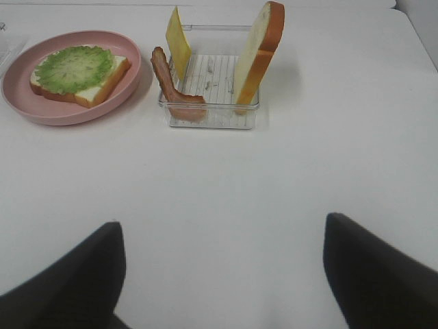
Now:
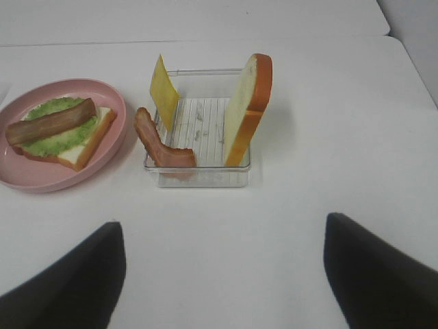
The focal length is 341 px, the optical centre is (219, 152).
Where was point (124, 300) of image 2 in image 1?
[135, 218]
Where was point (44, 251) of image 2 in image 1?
[60, 176]
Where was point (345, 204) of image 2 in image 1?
[346, 148]
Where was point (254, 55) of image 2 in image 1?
[269, 2]
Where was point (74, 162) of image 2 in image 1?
[90, 100]
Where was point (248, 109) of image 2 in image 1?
[260, 49]
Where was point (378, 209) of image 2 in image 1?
[377, 153]
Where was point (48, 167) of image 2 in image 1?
[65, 105]
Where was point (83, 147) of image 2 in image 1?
[99, 87]
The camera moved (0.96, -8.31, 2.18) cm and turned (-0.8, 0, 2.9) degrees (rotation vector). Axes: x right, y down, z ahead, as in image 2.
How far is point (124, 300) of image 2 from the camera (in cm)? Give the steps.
Match in image 1: (135, 218)
Lens distortion: small
Without the rotation = (135, 218) rotated by (0.8, 0, -2.9) degrees = (139, 217)
Shift in y = 217 - 300 = -83 px
Pixels from centre = 217 - 152 = 65 px
Depth = (focal length · move down - pixels from centre · move ahead) / shift = (341 · (-8.31) - 65 · 2.18) / (-83) = (-2833.71 - 141.7) / (-83) = -2975.41 / (-83) = 35.8 cm
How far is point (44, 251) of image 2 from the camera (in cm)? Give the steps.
Match in image 1: (60, 176)
Lens distortion: small
Without the rotation = (60, 176) rotated by (0.8, 0, -2.9) degrees = (61, 179)
Shift in y = 179 - 251 = -72 px
Pixels from centre = 179 - 152 = 27 px
Depth = (focal length · move down - pixels from centre · move ahead) / shift = (341 · (-8.31) - 27 · 2.18) / (-72) = (-2833.71 - 58.86) / (-72) = -2892.57 / (-72) = 40.2 cm
